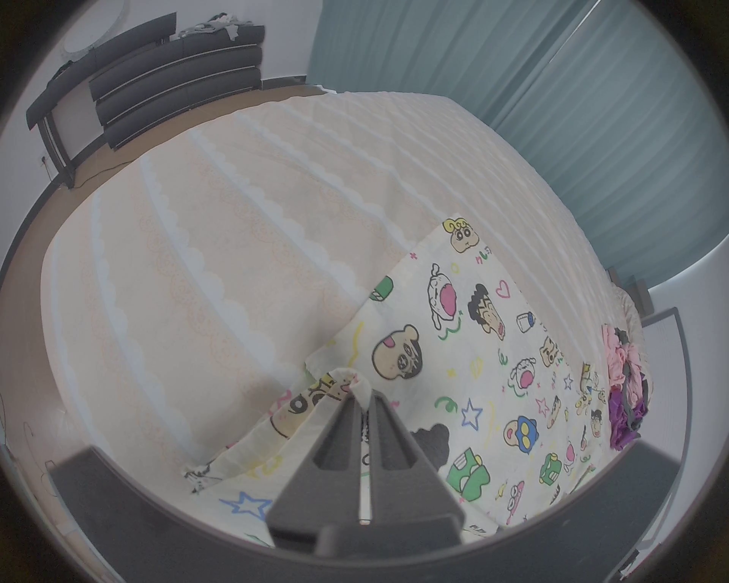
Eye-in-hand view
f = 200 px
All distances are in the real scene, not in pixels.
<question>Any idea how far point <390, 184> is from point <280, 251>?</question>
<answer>About 15.7 cm apart.</answer>
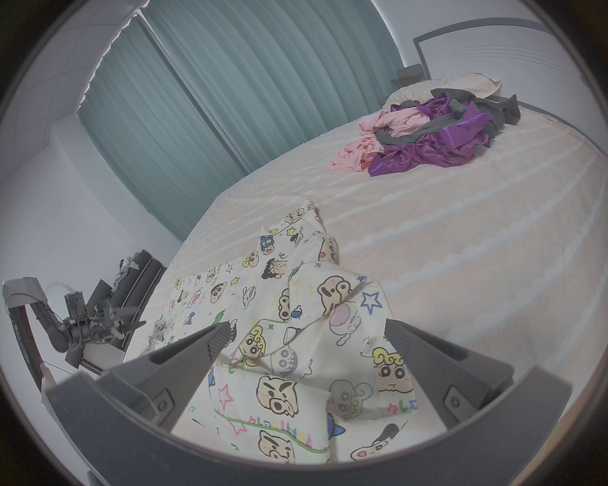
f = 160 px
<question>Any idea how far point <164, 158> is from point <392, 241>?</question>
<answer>About 222.6 cm apart.</answer>
